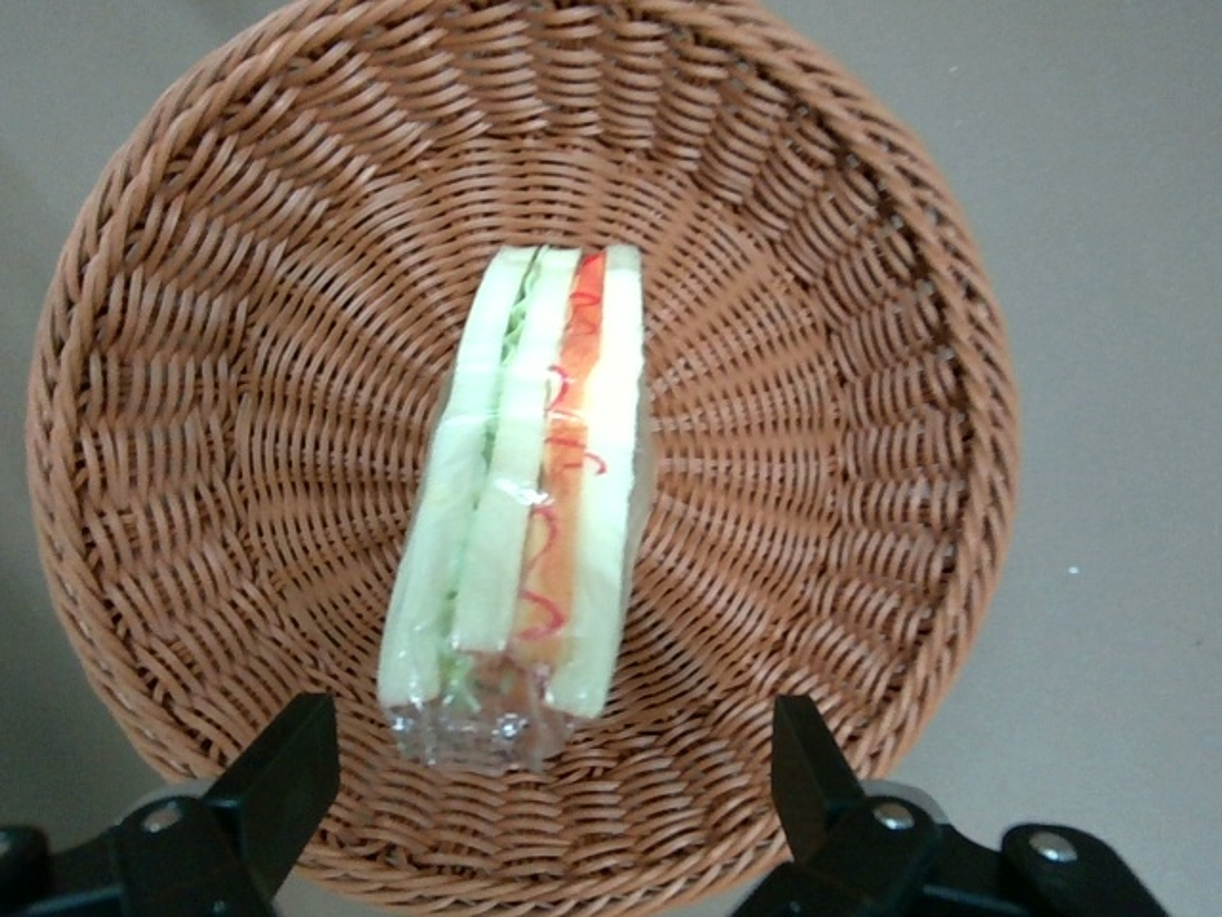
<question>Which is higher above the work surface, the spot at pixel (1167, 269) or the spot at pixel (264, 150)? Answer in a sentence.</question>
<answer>The spot at pixel (264, 150) is higher.</answer>
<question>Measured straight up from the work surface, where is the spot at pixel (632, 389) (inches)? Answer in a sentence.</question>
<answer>It's 2.9 inches up.</answer>
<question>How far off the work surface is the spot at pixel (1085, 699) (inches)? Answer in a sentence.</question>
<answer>It's 0.0 inches up.</answer>
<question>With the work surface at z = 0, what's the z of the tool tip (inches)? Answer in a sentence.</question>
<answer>I'd estimate 4.6 inches.</answer>
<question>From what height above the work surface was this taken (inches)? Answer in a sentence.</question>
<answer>The camera is at 10.8 inches.</answer>
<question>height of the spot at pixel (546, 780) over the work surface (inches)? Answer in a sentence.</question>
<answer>Its height is 1.0 inches.</answer>
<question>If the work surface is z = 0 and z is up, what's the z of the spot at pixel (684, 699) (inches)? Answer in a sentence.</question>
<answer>Its height is 0.6 inches.</answer>
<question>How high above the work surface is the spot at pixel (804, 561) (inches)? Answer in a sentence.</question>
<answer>Its height is 0.6 inches.</answer>
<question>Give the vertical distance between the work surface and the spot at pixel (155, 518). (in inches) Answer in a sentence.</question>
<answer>Its height is 1.3 inches.</answer>
